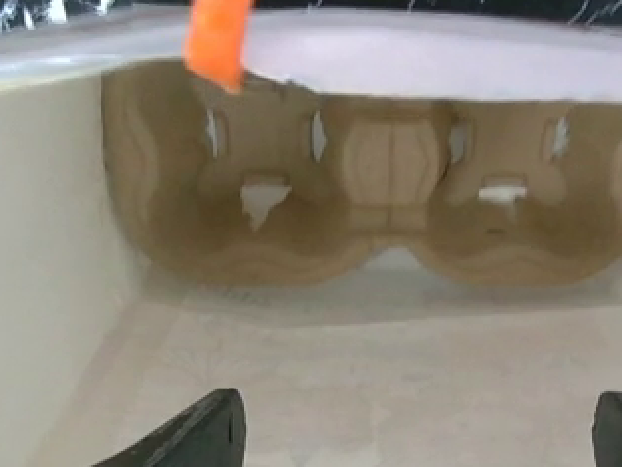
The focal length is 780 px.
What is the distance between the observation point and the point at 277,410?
0.26m

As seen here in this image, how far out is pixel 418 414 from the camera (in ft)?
0.84

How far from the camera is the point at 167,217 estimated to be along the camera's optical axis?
0.33 m

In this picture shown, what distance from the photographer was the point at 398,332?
31.3 centimetres

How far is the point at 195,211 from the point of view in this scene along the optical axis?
1.107 ft

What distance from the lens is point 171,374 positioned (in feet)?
0.93

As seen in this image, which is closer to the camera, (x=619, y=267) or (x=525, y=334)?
(x=525, y=334)

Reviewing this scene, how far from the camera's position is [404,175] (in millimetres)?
310

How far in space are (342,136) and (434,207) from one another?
50 mm

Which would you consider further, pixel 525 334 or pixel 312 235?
pixel 312 235

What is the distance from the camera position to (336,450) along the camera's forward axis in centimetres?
23.8

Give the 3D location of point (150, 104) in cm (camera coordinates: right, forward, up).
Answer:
(-6.0, 31.3, 4.8)

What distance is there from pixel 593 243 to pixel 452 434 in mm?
124

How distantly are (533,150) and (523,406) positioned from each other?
0.14 metres

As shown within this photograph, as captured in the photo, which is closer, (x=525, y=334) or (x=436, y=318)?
(x=525, y=334)

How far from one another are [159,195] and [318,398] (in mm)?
107

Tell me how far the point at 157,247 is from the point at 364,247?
8.2 centimetres

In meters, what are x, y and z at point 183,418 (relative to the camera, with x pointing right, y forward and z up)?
(-0.020, 0.127, -0.030)

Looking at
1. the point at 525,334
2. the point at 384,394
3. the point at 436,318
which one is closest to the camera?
the point at 384,394

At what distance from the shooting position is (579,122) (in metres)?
0.33

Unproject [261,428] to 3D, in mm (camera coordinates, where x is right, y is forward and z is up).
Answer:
(-16, 252, -63)

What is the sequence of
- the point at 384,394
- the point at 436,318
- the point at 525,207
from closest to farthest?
the point at 384,394 < the point at 436,318 < the point at 525,207

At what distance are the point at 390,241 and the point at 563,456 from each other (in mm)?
123
